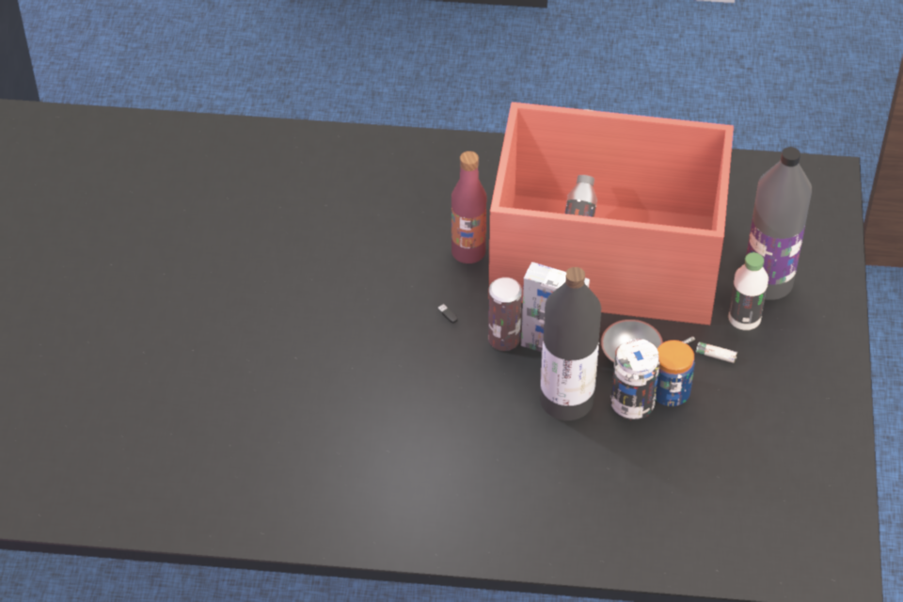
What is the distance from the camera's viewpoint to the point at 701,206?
11.418ft

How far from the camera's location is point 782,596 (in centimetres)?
298.7

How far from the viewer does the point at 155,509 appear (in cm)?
309.4

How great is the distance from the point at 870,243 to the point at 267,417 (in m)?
1.905

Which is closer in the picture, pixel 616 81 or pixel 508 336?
pixel 508 336

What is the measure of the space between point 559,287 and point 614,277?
0.878 ft

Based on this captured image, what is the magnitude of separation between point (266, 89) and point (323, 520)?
217.4 centimetres

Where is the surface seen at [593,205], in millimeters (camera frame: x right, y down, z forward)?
(241, -163, 3347)

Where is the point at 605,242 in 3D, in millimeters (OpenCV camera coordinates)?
(252, -96, 3223)

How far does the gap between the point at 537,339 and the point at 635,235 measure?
24.4 centimetres

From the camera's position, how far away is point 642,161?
3.418 m

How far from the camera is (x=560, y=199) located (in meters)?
3.523

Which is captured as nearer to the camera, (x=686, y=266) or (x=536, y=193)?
(x=686, y=266)

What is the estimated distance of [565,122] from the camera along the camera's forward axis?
11.079 feet

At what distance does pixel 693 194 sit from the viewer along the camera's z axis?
3.460 metres

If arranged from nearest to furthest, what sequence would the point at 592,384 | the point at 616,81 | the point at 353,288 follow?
the point at 592,384 < the point at 353,288 < the point at 616,81

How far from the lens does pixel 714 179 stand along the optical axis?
342.4 centimetres
